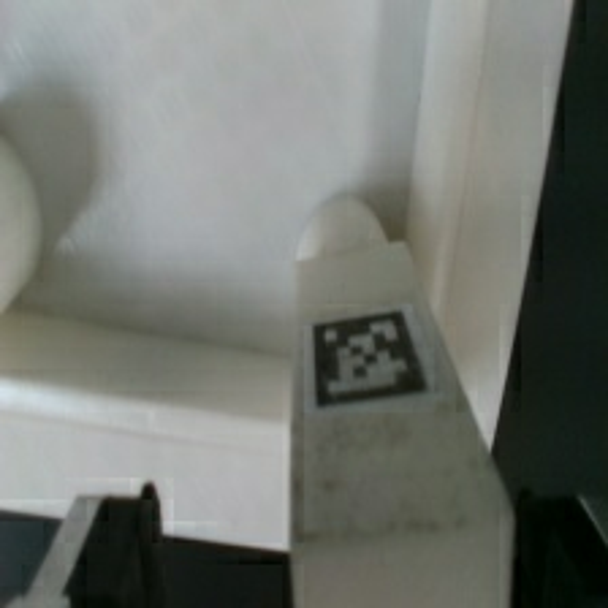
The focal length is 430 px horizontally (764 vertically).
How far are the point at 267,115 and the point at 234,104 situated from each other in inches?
0.41

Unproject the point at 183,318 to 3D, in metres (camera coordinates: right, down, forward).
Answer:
(-0.044, 0.004, 0.150)

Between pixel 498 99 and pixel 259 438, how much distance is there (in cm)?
8.5

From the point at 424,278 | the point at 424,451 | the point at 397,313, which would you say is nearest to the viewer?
the point at 424,451

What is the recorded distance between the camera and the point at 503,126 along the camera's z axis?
0.365 feet

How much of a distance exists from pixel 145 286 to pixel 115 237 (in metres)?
0.013

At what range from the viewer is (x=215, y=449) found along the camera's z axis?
0.132m

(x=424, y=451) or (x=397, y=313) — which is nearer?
(x=424, y=451)

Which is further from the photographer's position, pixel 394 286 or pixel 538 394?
pixel 538 394

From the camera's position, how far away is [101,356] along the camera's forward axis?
139 millimetres

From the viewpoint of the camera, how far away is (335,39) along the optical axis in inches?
5.17

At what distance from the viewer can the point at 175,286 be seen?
0.484 feet

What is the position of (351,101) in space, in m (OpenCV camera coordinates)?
(0.014, -0.035, 0.135)

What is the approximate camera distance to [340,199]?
5.51 inches

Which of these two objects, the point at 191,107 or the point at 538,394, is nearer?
the point at 191,107

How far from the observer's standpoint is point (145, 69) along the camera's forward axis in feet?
0.433

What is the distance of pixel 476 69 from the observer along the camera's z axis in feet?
0.355

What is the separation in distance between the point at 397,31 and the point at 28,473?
13.7cm

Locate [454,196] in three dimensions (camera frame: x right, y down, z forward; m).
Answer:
(0.039, -0.015, 0.115)

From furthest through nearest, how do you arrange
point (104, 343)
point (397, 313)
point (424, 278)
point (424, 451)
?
1. point (104, 343)
2. point (424, 278)
3. point (397, 313)
4. point (424, 451)

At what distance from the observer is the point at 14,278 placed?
5.28 inches

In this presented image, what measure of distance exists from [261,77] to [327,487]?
9.1 cm
